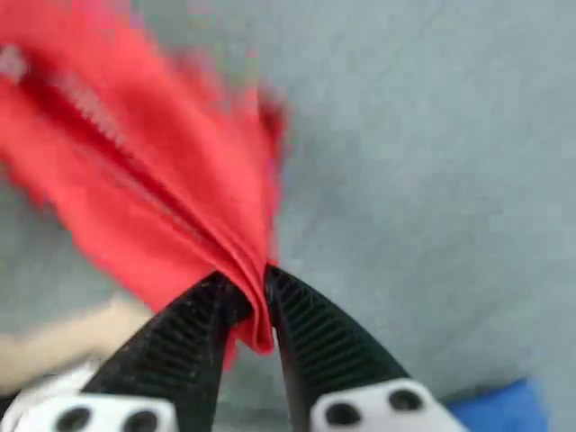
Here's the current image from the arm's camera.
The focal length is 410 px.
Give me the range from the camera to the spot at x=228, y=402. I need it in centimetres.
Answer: I'd say 27.8 cm.
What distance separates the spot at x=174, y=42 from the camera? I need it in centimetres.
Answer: The depth is 25.6 cm.
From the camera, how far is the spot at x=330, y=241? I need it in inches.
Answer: Depth: 11.0 in.
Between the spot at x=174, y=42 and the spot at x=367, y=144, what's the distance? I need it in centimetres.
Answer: My estimate is 14.1 cm.
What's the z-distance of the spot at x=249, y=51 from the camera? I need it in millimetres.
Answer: The depth is 264 mm.
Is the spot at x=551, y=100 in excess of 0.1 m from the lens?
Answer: Yes
